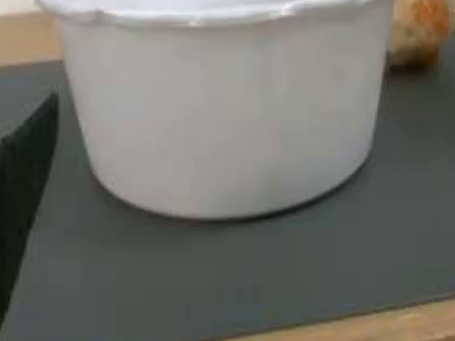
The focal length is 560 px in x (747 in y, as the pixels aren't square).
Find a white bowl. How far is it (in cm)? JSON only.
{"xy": [225, 62], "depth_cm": 26.2}
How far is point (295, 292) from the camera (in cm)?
26.3
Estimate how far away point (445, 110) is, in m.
0.418
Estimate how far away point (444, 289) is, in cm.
25.8
